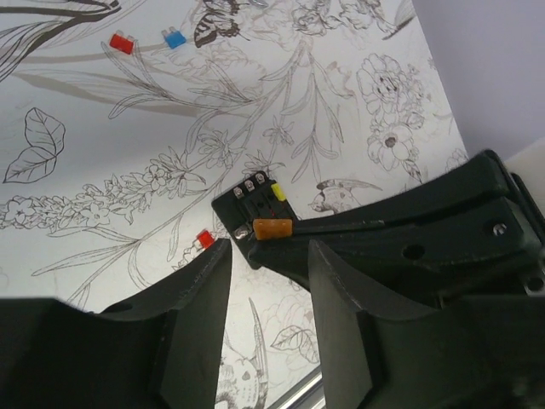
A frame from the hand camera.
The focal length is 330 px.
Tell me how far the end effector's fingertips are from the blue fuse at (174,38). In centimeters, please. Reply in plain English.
The gap from the gripper tips to the blue fuse at (174,38) is around 28.5 centimeters.
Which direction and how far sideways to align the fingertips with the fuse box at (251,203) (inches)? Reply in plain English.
The left/right displacement of the fuse box at (251,203) relative to the tool tip is 0.6 inches left.
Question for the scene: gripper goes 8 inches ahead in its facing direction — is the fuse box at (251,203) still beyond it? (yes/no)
no
